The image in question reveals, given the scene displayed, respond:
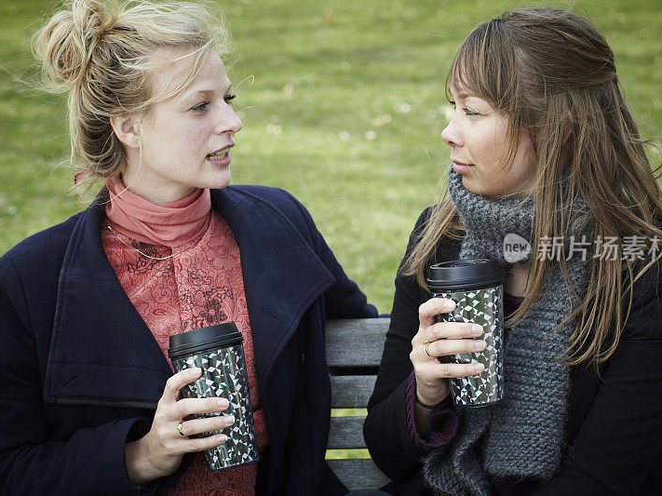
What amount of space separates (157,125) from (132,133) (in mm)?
122

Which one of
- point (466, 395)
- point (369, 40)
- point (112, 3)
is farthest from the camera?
point (369, 40)

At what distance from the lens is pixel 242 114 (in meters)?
8.81

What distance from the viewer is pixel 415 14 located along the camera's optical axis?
38.7 ft

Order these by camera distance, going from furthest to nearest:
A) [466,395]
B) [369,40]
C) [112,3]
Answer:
[369,40]
[112,3]
[466,395]

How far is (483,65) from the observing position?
7.66ft

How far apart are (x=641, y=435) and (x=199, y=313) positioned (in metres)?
1.38

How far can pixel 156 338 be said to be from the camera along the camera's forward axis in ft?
8.27

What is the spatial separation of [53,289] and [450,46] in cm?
883

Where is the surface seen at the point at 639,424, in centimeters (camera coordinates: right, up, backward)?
(88, -50, -225)

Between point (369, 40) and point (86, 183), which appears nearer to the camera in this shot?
point (86, 183)

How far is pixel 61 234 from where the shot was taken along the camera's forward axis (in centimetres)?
256

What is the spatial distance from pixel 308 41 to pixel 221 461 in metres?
9.45

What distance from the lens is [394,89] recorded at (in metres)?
9.21

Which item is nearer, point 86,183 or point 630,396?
point 630,396

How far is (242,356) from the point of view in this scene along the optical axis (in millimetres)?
2172

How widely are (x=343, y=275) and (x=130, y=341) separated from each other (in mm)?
836

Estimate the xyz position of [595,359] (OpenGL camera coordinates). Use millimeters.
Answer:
(772, -326, -2309)

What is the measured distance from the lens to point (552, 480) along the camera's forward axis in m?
2.32

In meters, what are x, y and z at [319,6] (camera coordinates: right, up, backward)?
(-0.18, 3.79, -12.42)

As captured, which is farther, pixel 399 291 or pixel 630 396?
pixel 399 291

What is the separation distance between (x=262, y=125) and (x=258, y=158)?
102 cm

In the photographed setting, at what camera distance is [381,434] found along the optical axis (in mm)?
2516
